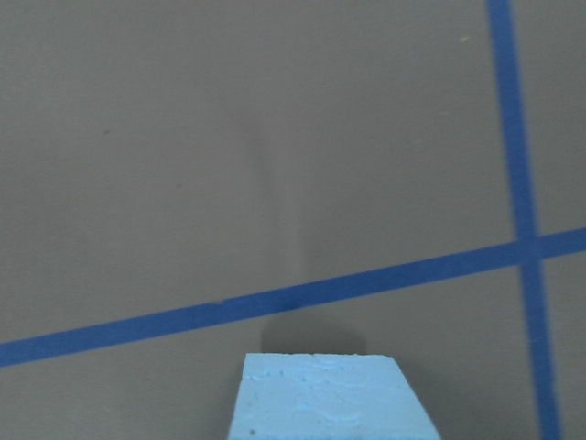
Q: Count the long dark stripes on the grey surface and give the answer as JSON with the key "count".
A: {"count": 2}
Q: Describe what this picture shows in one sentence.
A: A light blue block-like object is at the bottom edge of the view, above a plain grey surface marked with crossing dark blue lines.
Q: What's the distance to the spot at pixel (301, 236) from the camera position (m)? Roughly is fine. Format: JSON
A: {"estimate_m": 0.18}
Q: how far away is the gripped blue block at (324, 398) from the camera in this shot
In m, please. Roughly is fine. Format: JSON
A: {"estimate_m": 0.14}
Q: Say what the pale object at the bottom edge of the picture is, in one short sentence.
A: It looks like a light blue block with a slightly rough edge.
